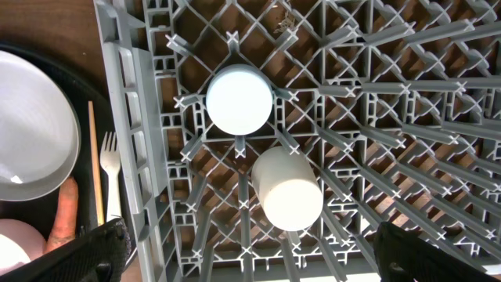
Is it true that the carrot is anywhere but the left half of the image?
No.
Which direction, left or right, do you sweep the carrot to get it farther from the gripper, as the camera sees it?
Left.
